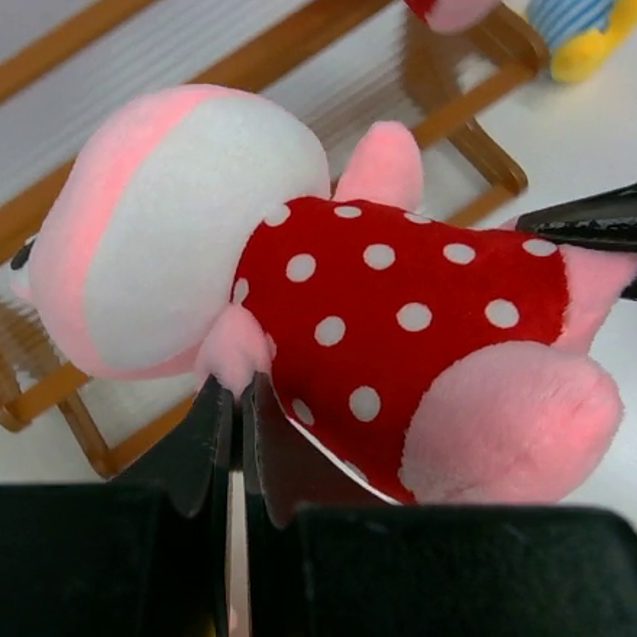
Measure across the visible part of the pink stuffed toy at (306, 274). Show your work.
Real size ~ 14.5 cm
Opposite edges: (70, 176), (620, 406)
Size in the image = sqrt((620 - 70)**2 + (406 - 176)**2) = 596 px
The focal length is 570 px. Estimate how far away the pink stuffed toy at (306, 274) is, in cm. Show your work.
Distance = focal length * real size / size in the image = 570 * 14.5 / 596 = 13.9 cm
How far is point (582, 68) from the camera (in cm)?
55.2
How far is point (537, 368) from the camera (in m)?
0.112
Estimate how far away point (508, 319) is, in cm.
13.0
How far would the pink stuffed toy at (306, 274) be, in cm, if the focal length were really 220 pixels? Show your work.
Distance = focal length * real size / size in the image = 220 * 14.5 / 596 = 5.4 cm
